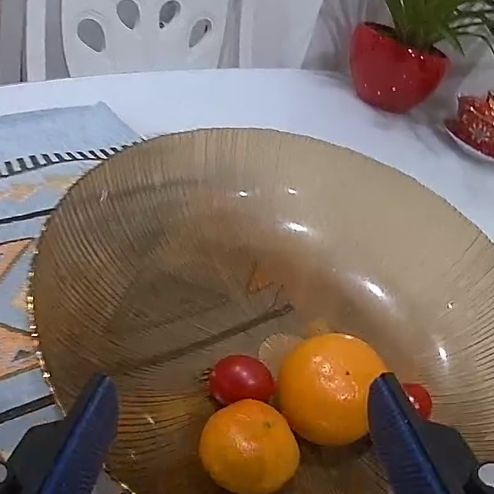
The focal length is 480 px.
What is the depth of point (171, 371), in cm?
24.2
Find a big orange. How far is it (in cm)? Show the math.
Pixel: (327, 374)
Endpoints: (311, 442), (343, 335)
Size in the image = √((343 - 311)² + (442 - 335)²) = 112 px
Physical size ≈ 5.2 cm
Distance from the camera = focal length · physical size / size in the image = 480 · 5.2 / 112 = 22.3 cm
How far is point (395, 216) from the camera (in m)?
0.31
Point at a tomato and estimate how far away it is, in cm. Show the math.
Pixel: (237, 378)
Endpoints: (209, 381), (272, 376)
Size in the image = √((272 - 209)² + (381 - 376)²) = 63 px
Physical size ≈ 3.0 cm
Distance from the camera = focal length · physical size / size in the image = 480 · 3.0 / 63 = 22.9 cm
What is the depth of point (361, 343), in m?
0.22
